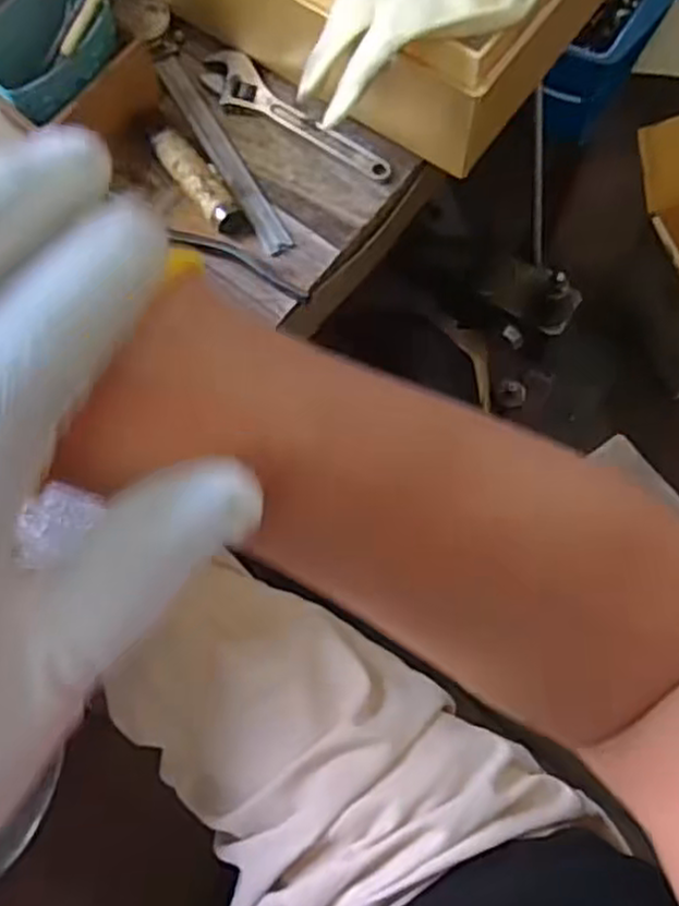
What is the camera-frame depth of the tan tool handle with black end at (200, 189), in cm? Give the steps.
Opposite edges: (156, 131), (245, 235)
Physical size across the line of sight ~ 8.4 cm
Size in the image = sqrt((245 - 156)**2 + (235 - 131)**2) = 137 px
Focal length ~ 770 px
Distance from the camera = focal length * physical size / size in the image = 770 * 8.4 / 137 = 47.2 cm
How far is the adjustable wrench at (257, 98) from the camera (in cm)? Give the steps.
Opposite edges: (206, 57), (378, 185)
Physical size across the line of sight ~ 13.8 cm
Size in the image = sqrt((378 - 206)**2 + (185 - 57)**2) = 214 px
Distance from the camera = focal length * physical size / size in the image = 770 * 13.8 / 214 = 49.7 cm
